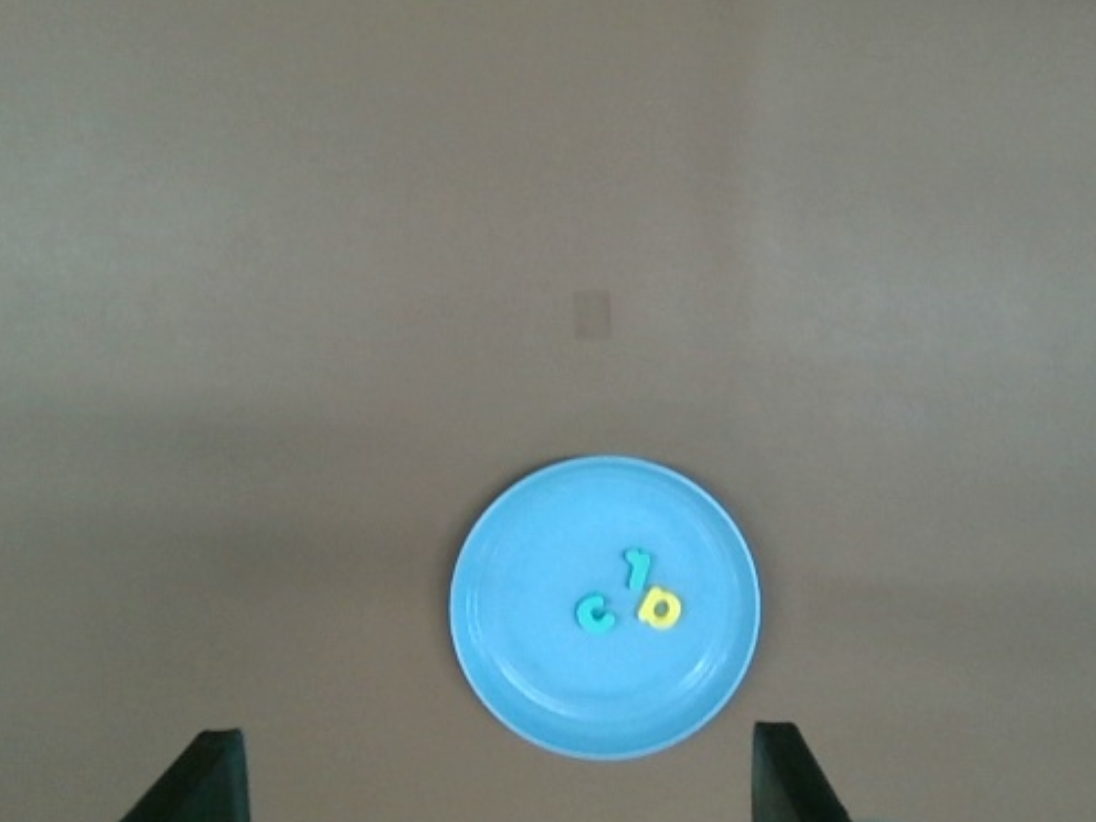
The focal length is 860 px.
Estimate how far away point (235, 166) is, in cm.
54.0
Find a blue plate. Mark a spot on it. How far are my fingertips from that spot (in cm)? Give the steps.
Where the fingertips would meet: pixel (505, 746), depth ≈ 16.4 cm
Blue plate: pixel (604, 602), depth ≈ 56.4 cm
Forward = object depth - fingertip depth = 56.4 - 16.4 = 40.0 cm
Right of the fingertips ≈ 4.0 cm
Down from the fingertips ≈ 5.6 cm
Straight-line distance = √(forward² + right² + down²) = √(40.0² + 4.0² + 5.6²) = 40.6 cm
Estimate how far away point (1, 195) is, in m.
0.541
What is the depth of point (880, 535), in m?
0.566
